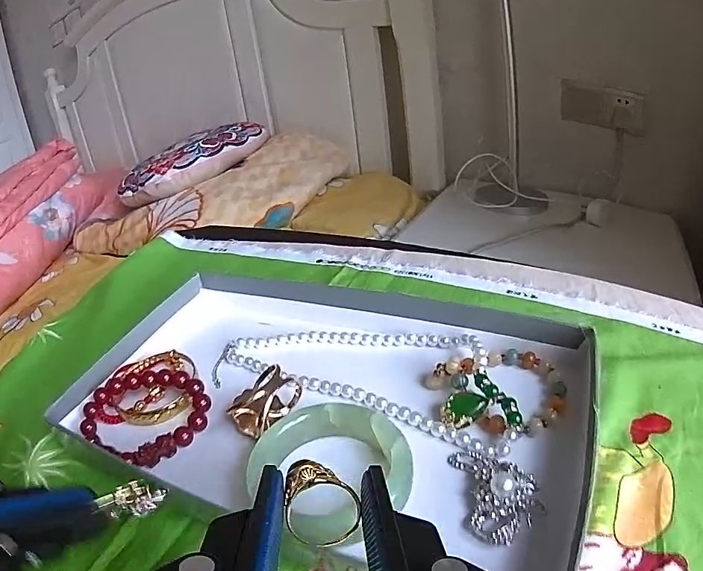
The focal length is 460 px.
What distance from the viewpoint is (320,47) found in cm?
97.4

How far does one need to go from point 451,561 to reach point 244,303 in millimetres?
288

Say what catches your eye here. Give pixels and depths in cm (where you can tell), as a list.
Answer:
- chain (134, 498)
- pearl necklace (354, 342)
- red bead bracelet (145, 398)
- grey tray (390, 298): 29.6 cm
- gold ring (307, 471)
- jade bangle (395, 446)

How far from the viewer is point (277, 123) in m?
1.136

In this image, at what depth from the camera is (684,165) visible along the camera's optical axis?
740 millimetres

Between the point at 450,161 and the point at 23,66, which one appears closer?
the point at 450,161

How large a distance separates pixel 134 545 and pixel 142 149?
1.503 metres

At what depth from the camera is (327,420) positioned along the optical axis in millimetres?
225

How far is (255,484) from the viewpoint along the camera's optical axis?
195mm

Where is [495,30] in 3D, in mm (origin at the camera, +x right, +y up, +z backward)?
(296, 535, -813)

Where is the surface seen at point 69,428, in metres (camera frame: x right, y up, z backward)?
(-0.175, -0.082, -0.236)

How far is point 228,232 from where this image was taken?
1.653 ft

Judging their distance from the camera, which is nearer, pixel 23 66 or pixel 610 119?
pixel 610 119

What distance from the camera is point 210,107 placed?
120.3 centimetres

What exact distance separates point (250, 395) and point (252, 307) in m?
0.107

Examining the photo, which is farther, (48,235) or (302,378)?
(48,235)

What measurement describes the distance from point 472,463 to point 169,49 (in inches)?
53.79

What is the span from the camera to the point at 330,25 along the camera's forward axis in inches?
36.63
